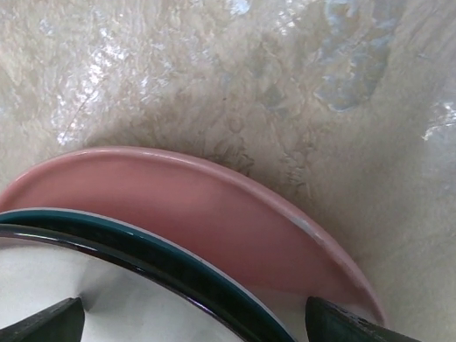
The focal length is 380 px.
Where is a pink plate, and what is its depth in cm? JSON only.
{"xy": [161, 190], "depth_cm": 14.8}
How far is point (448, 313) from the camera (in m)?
0.162
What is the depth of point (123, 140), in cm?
17.2
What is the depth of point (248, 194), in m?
0.142
